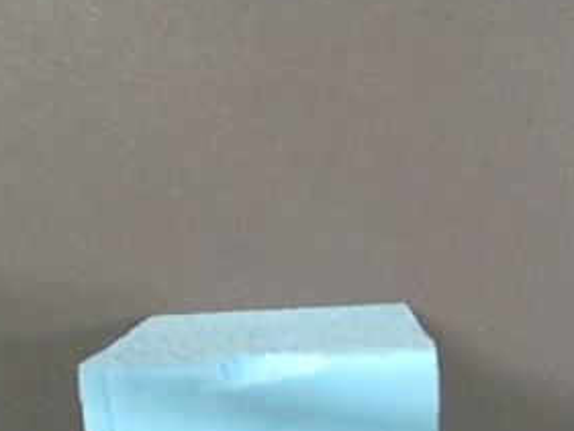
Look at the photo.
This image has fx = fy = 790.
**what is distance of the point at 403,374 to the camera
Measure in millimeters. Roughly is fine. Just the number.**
132

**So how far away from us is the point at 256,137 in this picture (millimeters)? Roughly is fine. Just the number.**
181

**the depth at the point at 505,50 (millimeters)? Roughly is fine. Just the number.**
181

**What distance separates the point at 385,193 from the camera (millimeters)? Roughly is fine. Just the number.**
182

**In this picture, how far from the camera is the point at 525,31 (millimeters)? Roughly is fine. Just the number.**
181

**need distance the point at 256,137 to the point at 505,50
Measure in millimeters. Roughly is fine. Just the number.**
61

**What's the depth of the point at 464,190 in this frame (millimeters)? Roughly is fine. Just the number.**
182

